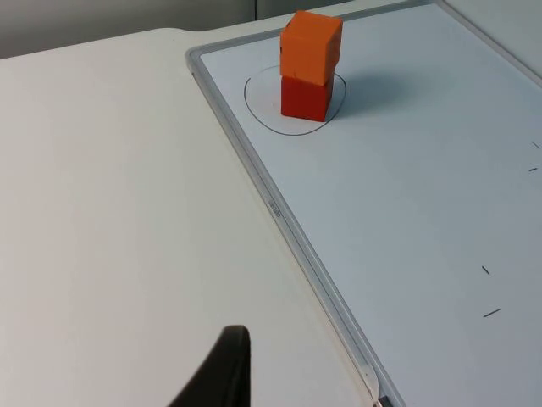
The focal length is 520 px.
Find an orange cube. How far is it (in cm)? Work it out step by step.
Pixel: (311, 37)
Edges: (281, 42), (339, 53)
Size in pixels = √((339 − 281)² + (53 − 42)²) = 59 px
Actual size ≈ 6.4 cm
Distance = focal length × actual size / size in pixels = 520 × 6.4 / 59 = 56.4 cm
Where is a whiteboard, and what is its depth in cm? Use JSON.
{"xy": [412, 195], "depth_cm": 51.7}
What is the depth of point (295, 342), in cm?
41.8
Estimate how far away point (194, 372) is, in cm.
40.1
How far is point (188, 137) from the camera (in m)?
0.580
